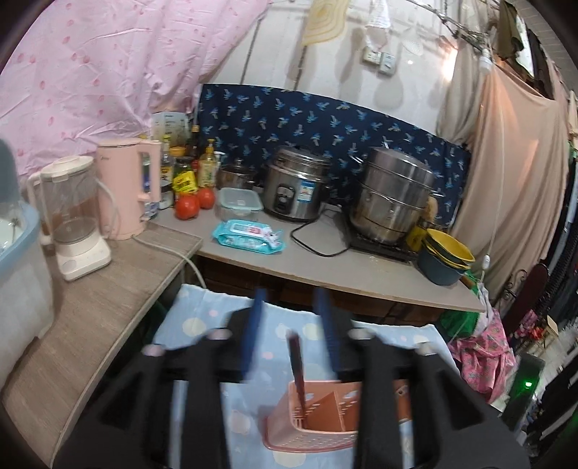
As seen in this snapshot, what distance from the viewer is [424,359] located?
6.0 cm

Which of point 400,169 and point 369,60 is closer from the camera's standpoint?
point 400,169

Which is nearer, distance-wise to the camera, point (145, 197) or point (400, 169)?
point (145, 197)

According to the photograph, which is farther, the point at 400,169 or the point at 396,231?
the point at 396,231

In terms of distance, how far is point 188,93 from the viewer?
80.7 cm

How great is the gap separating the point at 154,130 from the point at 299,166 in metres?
0.65

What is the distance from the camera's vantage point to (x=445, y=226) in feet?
3.07

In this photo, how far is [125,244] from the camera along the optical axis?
17.47 inches

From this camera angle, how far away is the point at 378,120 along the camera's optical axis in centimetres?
88.2

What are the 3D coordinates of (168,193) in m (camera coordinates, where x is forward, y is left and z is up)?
(0.693, 0.428, 0.143)

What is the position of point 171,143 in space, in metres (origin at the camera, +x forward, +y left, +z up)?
(0.840, 0.531, 0.409)

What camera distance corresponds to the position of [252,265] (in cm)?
56.4

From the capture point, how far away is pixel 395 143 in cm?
91.9

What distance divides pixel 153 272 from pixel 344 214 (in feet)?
2.63

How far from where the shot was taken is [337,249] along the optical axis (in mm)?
745

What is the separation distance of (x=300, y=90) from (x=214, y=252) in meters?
0.90

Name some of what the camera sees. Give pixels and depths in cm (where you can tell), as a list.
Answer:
- pink kettle (126, 188): 41.7 cm
- wooden shelf (72, 325)
- dark red chopstick (298, 364)
- blender (72, 217)

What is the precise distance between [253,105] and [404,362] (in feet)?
3.61
